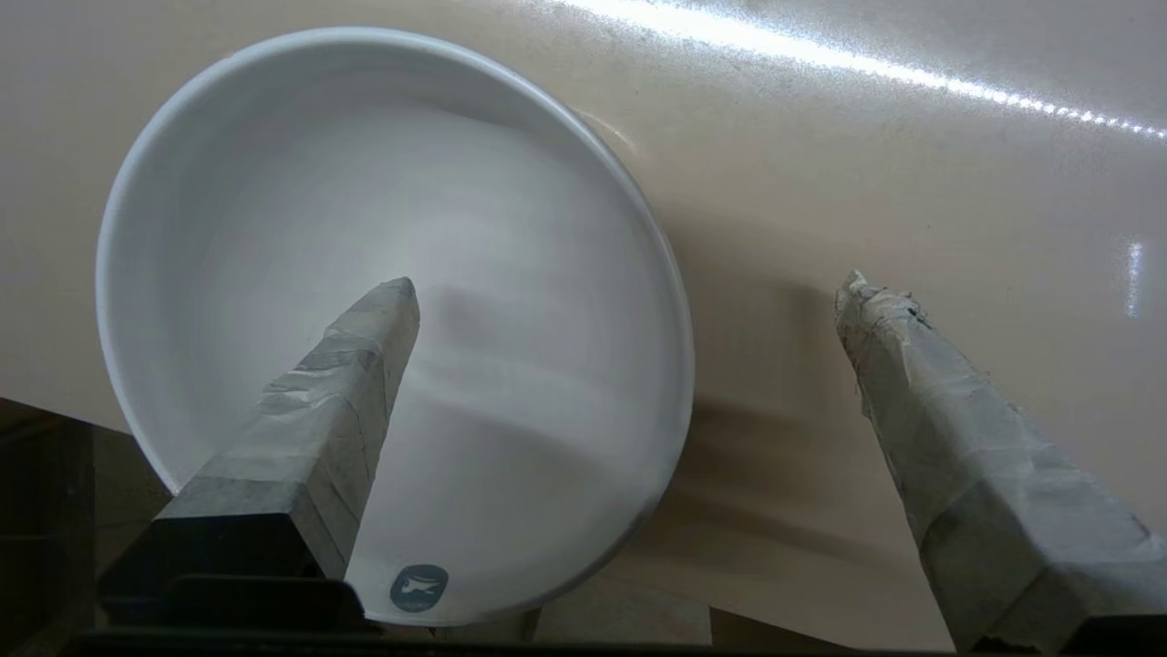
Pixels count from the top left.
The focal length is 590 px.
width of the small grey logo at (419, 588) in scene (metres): 0.01
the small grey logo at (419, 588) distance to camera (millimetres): 128
